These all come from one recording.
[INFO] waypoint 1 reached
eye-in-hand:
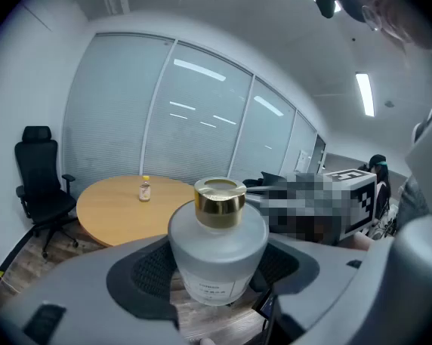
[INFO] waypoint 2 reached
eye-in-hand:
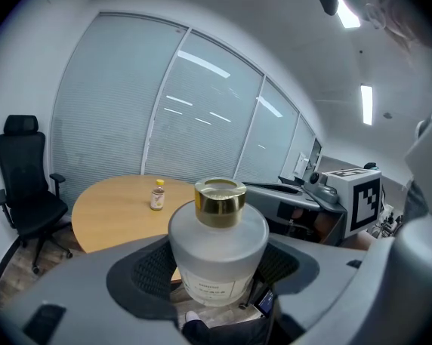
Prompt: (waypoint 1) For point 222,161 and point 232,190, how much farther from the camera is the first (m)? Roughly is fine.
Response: roughly 1.44 m

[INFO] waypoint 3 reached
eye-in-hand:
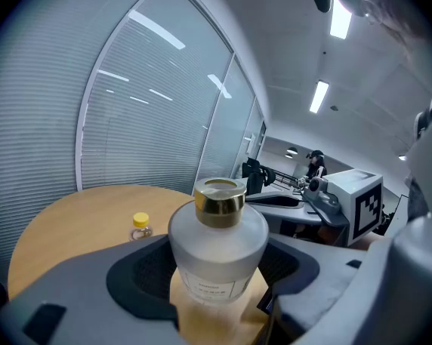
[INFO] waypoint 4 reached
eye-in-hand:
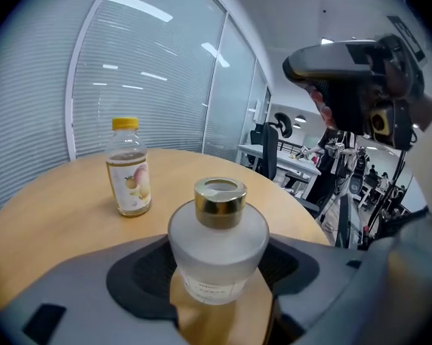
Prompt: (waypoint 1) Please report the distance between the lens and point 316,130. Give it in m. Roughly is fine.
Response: roughly 2.18 m

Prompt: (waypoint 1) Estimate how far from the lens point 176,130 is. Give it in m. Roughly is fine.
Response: roughly 1.19 m

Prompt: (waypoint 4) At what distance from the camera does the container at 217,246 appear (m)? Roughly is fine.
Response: roughly 0.05 m

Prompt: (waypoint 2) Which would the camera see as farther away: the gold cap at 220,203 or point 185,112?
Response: point 185,112

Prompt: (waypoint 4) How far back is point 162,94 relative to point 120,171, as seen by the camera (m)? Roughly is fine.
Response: roughly 0.53 m

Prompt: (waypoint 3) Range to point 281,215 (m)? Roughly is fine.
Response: roughly 0.11 m

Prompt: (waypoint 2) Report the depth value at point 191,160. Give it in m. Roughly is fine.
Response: roughly 1.22 m

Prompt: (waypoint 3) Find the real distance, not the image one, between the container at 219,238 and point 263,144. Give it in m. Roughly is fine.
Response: roughly 4.42 m

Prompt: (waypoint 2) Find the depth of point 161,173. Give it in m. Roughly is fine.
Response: roughly 1.11 m

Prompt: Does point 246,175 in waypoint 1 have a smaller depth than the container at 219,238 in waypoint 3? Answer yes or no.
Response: no

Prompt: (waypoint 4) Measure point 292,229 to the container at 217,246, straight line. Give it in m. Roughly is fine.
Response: roughly 0.25 m

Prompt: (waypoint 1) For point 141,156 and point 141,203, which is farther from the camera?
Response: point 141,156

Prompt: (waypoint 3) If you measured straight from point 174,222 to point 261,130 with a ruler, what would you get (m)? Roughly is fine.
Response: roughly 3.86 m

